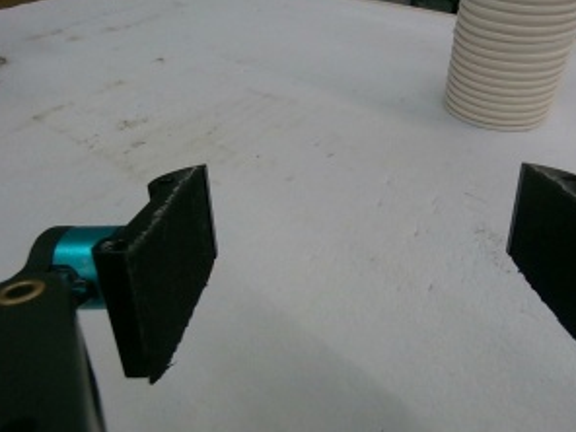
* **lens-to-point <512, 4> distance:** 21.6 cm
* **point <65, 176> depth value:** 26.6 cm
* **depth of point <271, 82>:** 34.1 cm
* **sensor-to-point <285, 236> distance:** 21.0 cm
